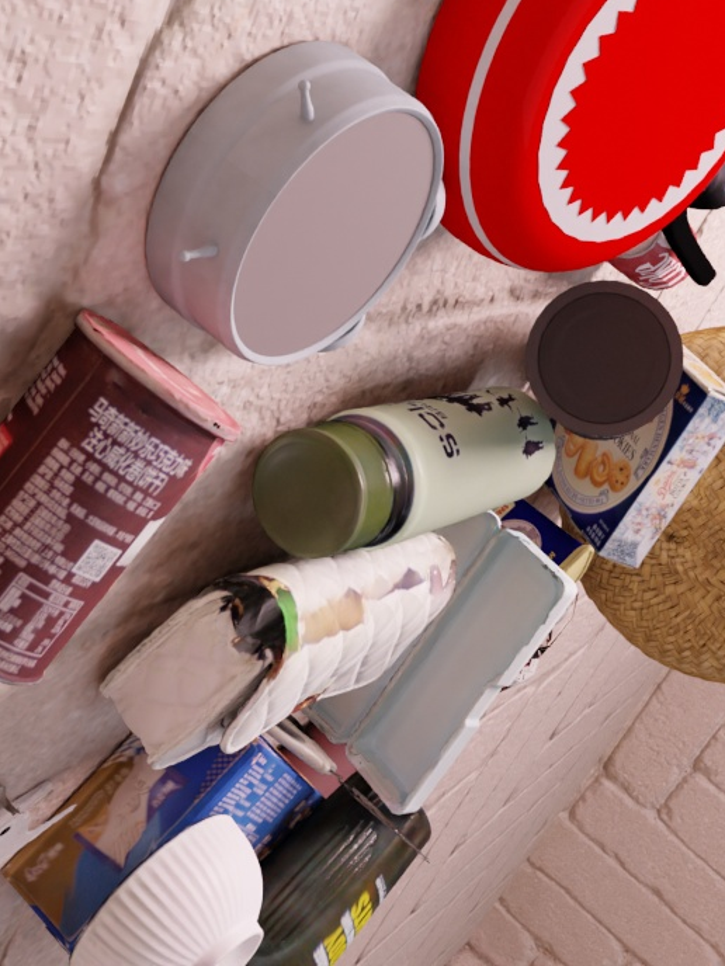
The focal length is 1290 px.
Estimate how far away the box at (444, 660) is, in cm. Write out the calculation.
Edge pixels: (530, 541), (354, 768)
Actual span parallel to the image plane ~ 19.0 cm
Apparent span = sqrt((530 - 354)**2 + (768 - 541)**2) = 287 px
Depth = focal length * actual span / apparent span = 1290 * 19.0 / 287 = 85.4 cm
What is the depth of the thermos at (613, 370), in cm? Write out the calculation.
Edge pixels: (604, 281), (604, 440)
Actual span parallel to the image plane ~ 9.8 cm
Apparent span = 440 - 281 = 159 px
Depth = focal length * actual span / apparent span = 1290 * 9.8 / 159 = 79.5 cm
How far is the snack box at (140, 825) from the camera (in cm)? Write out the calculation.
Edge pixels: (44, 927), (267, 741)
Actual span parallel to the image plane ~ 18.5 cm
Apparent span = sqrt((267 - 44)**2 + (927 - 741)**2) = 290 px
Depth = focal length * actual span / apparent span = 1290 * 18.5 / 290 = 82.3 cm
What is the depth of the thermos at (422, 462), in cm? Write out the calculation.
Edge pixels: (251, 500), (554, 430)
Actual span parallel to the image plane ~ 17.6 cm
Apparent span = sqrt((554 - 251)**2 + (500 - 430)**2) = 311 px
Depth = focal length * actual span / apparent span = 1290 * 17.6 / 311 = 73.0 cm
